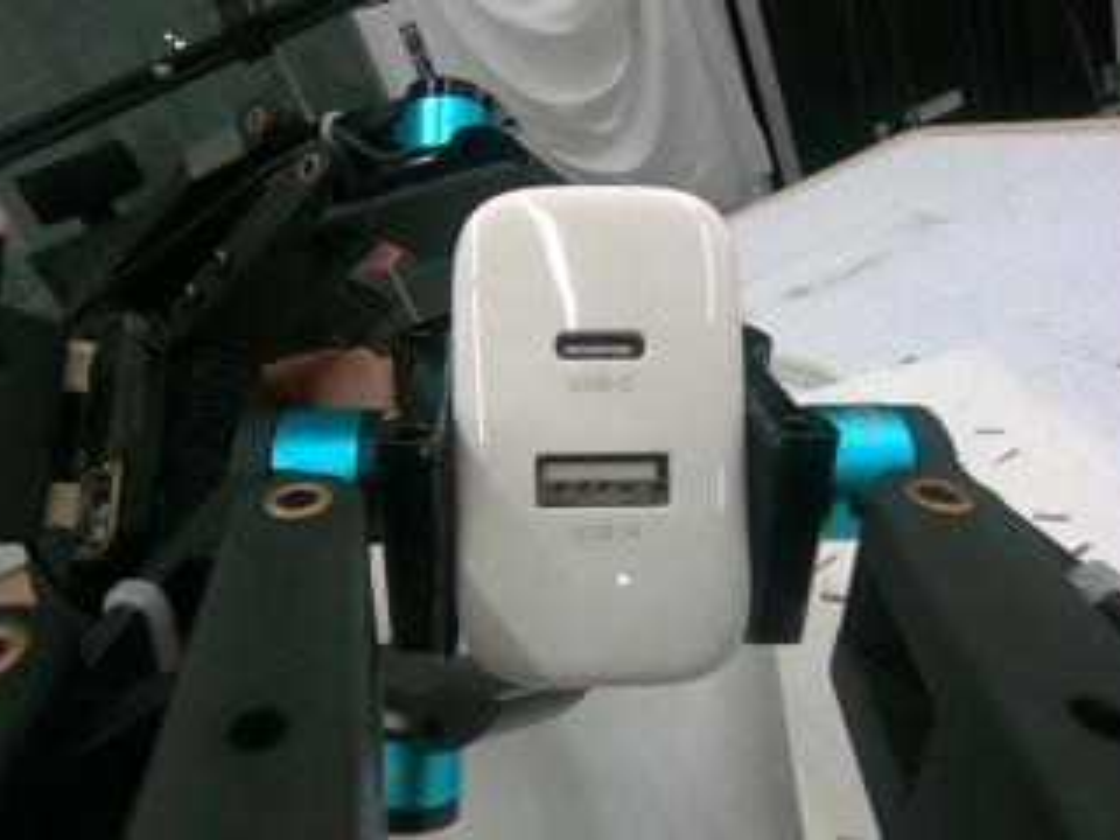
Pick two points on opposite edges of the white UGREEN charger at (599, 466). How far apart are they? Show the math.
Real size: about 6.2 cm
Edges: (594, 186), (604, 683)
Apparent size = sqrt((604 - 594)^2 + (683 - 186)^2) = 497 px
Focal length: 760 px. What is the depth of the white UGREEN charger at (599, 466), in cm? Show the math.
Depth = focal length * real size / apparent size = 760 * 6.2 / 497 = 9.5 cm
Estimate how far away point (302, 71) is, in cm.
181.0
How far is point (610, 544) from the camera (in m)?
0.092
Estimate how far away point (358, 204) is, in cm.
12.9
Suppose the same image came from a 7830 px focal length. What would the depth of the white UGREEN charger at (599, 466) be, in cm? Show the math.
Depth = focal length * real size / apparent size = 7830 * 6.2 / 497 = 97.7 cm
